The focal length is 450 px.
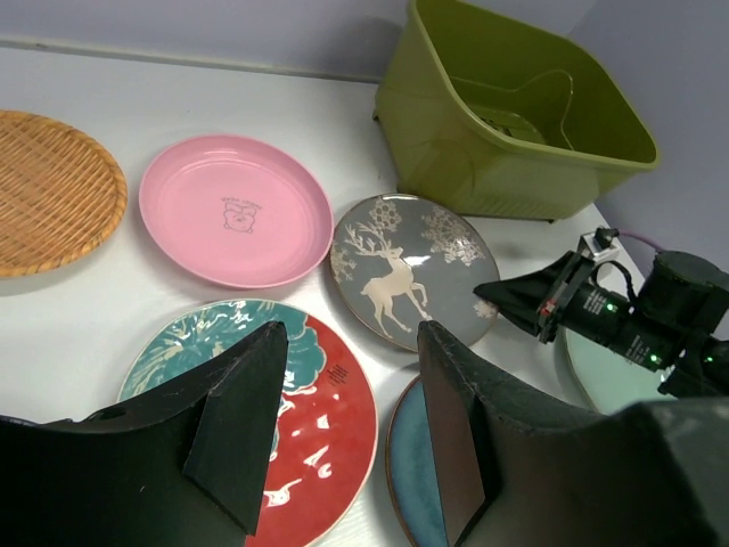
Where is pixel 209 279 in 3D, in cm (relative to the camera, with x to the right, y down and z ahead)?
(-14.6, 0.0, 41.0)

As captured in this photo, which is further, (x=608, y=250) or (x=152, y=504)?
(x=608, y=250)

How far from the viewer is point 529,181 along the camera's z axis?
1.853ft

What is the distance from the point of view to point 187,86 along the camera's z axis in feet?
1.80

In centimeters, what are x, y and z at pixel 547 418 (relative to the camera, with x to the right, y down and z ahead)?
(2.7, 2.1, 6.6)

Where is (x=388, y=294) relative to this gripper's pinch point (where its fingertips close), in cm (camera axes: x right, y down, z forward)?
(3.0, 0.0, 36.3)

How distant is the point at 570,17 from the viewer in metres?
0.80

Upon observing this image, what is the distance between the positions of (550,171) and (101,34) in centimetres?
56.3

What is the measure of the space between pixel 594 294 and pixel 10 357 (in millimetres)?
533

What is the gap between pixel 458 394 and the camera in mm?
86

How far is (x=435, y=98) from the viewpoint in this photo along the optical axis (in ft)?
1.64

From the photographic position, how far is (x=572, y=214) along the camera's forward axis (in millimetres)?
710

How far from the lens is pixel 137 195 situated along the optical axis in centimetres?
44.5

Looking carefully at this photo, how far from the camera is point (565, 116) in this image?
76.5cm

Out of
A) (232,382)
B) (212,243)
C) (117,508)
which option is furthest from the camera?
(212,243)

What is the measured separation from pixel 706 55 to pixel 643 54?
95 mm

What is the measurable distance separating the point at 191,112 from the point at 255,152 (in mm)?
97

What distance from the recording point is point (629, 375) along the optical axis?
1.999 feet

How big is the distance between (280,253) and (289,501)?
0.24 meters

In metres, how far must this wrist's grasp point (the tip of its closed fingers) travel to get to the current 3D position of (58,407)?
0.30

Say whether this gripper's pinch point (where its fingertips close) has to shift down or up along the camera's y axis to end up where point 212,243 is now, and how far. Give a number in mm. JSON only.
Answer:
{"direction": "up", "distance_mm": 53}

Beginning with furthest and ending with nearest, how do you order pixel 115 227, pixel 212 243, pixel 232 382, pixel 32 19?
pixel 32 19 > pixel 212 243 > pixel 115 227 > pixel 232 382

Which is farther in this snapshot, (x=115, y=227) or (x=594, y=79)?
(x=594, y=79)

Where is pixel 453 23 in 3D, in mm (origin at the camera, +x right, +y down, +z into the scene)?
(118, -352, 606)

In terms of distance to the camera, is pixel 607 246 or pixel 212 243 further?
pixel 607 246

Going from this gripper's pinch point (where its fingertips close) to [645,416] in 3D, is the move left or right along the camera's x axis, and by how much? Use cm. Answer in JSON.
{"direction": "right", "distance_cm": 2.7}

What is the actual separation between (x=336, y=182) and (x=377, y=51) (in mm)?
278
